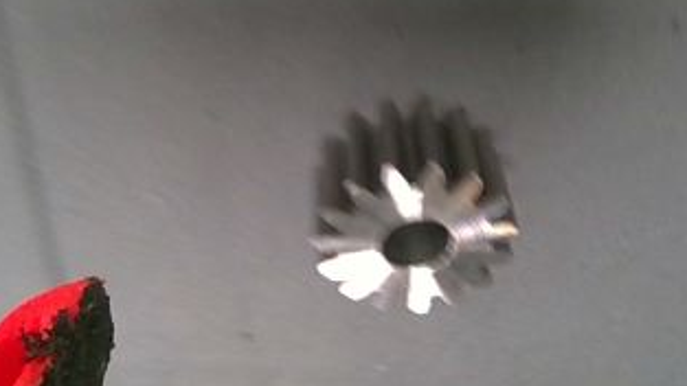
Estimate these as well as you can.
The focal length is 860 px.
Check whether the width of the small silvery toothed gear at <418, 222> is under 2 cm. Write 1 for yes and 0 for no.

0

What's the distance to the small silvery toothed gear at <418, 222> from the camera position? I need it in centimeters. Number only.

17

